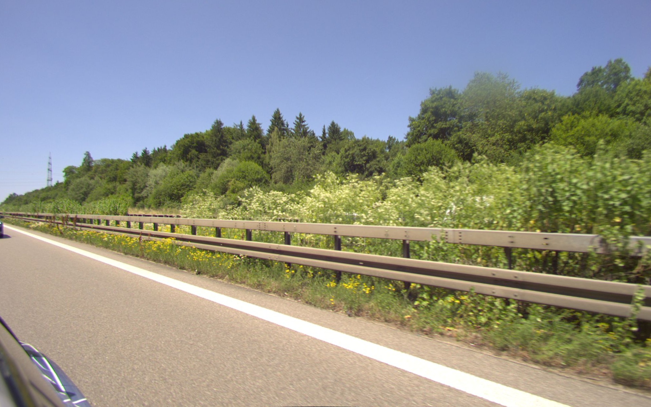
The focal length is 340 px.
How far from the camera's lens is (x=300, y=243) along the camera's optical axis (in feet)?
27.8

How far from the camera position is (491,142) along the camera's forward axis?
1426 inches

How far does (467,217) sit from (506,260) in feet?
2.45

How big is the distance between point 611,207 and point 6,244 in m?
19.9

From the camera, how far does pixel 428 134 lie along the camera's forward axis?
138ft

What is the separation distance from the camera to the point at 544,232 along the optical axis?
3.65 m

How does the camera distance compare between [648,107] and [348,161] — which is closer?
[648,107]

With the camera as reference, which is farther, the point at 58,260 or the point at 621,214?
the point at 58,260

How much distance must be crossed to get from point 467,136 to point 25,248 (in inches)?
1525

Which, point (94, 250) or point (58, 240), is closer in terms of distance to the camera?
point (94, 250)

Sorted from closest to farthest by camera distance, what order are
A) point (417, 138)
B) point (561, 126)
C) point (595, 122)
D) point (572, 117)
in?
point (595, 122) < point (572, 117) < point (561, 126) < point (417, 138)

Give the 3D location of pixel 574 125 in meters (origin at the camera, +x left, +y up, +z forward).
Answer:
(-21.71, 6.37, 28.91)

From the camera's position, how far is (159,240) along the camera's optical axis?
9430 mm

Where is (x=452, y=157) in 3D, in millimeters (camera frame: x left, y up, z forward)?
(-13265, 4394, 34076)

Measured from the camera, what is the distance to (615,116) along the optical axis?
101 ft

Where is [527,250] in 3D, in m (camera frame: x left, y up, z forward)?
(-2.39, -0.53, 3.90)

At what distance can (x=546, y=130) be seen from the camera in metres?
35.6

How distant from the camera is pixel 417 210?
553 centimetres

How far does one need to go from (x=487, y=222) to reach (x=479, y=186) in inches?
24.6

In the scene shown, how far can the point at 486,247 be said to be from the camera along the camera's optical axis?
15.5ft

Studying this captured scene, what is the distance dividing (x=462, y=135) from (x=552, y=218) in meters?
42.6

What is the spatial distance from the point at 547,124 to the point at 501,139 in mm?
4342

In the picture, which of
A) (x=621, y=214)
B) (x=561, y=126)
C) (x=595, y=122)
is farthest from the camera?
(x=561, y=126)
